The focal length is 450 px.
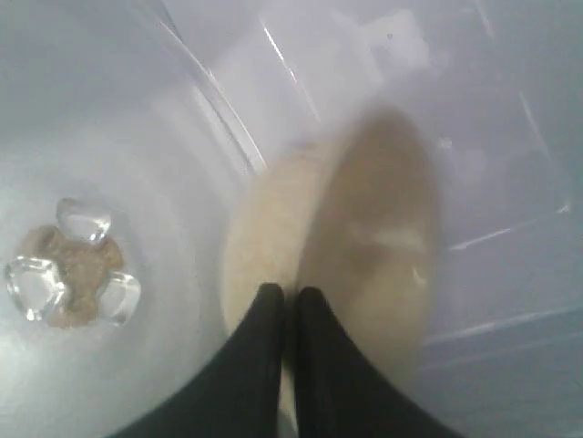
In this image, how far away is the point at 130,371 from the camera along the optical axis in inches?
5.43

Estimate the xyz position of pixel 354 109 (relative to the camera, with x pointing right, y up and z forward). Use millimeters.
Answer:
(35, 50, 246)

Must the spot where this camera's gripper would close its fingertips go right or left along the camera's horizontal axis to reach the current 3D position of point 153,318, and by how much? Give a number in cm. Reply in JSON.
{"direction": "left", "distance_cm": 4.5}

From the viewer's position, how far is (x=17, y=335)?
4.58 inches

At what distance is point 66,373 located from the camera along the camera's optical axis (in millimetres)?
123

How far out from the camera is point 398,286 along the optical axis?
195 millimetres

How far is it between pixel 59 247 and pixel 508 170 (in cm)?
20.1

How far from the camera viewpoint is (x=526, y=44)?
0.203 metres

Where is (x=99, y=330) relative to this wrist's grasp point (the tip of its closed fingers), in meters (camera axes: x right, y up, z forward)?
(-0.055, -0.006, 0.012)

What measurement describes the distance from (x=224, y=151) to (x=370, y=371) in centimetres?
16.5

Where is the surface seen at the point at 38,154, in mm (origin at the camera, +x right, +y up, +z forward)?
(-79, 14, 143)

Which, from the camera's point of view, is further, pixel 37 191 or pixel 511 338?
pixel 511 338

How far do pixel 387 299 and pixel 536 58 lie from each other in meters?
0.127

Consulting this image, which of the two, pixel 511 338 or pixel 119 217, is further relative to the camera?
pixel 511 338

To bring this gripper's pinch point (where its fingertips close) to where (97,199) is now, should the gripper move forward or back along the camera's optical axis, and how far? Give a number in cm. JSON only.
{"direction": "forward", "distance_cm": 3.0}

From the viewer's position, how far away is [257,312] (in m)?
0.099

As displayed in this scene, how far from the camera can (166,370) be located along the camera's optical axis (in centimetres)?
14.8

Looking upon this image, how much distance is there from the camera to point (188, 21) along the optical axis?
0.235 m

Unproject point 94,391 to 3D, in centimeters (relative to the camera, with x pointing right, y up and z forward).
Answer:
(-5.5, -5.4, 12.7)

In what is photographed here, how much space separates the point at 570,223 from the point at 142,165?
0.653 ft

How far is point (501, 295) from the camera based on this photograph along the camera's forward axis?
0.237m

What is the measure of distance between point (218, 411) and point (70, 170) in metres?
0.112

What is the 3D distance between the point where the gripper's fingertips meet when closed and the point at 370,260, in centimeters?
8.2

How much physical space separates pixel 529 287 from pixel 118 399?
7.85 inches

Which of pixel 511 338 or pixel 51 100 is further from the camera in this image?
pixel 511 338
